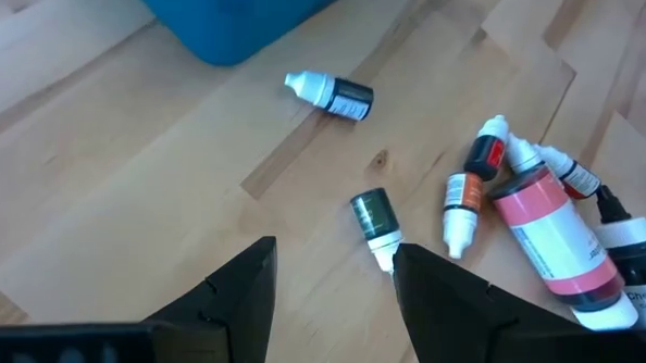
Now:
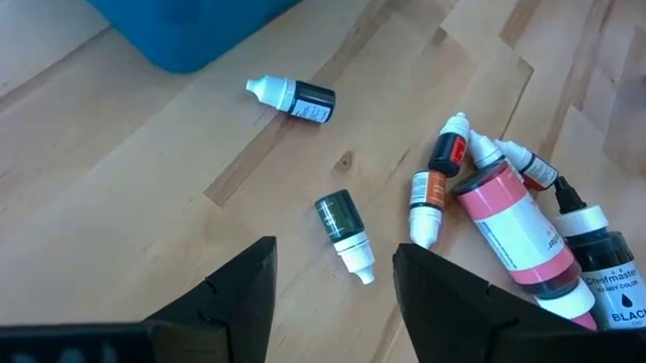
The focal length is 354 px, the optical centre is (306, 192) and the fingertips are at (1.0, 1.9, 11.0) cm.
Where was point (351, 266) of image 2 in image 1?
[384, 265]
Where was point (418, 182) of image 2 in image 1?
[453, 183]
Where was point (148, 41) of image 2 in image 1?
[193, 34]
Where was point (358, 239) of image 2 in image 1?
[392, 237]
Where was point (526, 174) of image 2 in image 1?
[567, 181]
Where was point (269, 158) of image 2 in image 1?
[304, 153]
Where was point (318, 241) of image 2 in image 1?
[351, 239]
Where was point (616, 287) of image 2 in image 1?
out of view
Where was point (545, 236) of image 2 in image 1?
[586, 246]
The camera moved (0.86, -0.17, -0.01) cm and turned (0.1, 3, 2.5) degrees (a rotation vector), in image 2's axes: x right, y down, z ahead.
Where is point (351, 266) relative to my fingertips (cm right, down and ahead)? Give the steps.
In image 1: (384, 265)
Lens distortion: small
With the camera's turn undone = (384, 265) rotated by (-0.1, -3, -2.5) degrees = (368, 262)
Shift in x = 368 − 351 = 17 px
Pixels from centre = 368 − 306 = 62 px
Depth = (focal length × move right − pixels from centre × move ahead) / shift = (354 × 0.86 − 62 × (-0.01)) / 17 = (304.44 − (-0.62)) / 17 = 305.06 / 17 = 17.9 cm
Right of the camera = (x − centre x) × depth / focal length = (351 − 306) × 17.9 / 354 = 2.3 cm
Down from the camera = (y − centre y) × depth / focal length = (266 − 192) × 17.9 / 354 = 3.7 cm
From the fingertips = (right, down, depth) − fingertips = (2.3, 3.7, 17.9) − (1.0, 1.9, 11.0) = (1.3, 1.8, 6.9) cm
Would the fingertips close on that exact spot? no
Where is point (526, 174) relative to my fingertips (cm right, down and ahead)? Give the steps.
In image 1: (567, 181)
Lens distortion: small
With the camera's turn undone = (567, 181) rotated by (-0.1, -3, -2.5) degrees = (539, 171)
Shift in x = 539 − 526 = 13 px
Pixels from centre = 539 − 306 = 233 px
Depth = (focal length × move right − pixels from centre × move ahead) / shift = (354 × 0.86 − 233 × (-0.01)) / 13 = (304.44 − (-2.33)) / 13 = 306.77 / 13 = 23.6 cm
Right of the camera ≈ 14.9 cm
Down from the camera ≈ -1.2 cm
From the fingertips = (right, down, depth) − fingertips = (14.9, -1.2, 23.6) − (1.0, 1.9, 11.0) = (13.9, -3.1, 12.6) cm
Would the fingertips close on that exact spot? no
